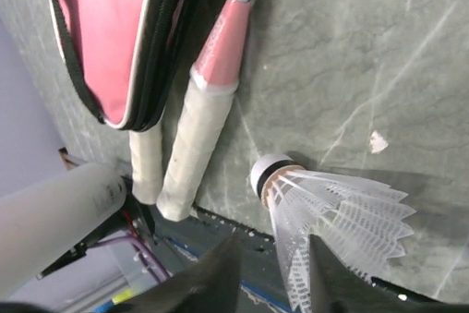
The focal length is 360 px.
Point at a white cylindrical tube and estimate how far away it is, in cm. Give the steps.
Pixel: (39, 222)
Endpoints: (18, 192), (64, 253)
Apparent size = √((64 − 18)² + (253 − 192)²) = 76 px
Physical size ≈ 6.7 cm
Depth = focal length × physical size ÷ apparent size = 360 × 6.7 ÷ 76 = 31.7 cm
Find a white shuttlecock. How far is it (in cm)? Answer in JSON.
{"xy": [355, 212], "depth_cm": 17.2}
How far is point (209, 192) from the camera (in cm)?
28.7
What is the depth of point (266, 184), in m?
0.174
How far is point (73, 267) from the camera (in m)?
0.737
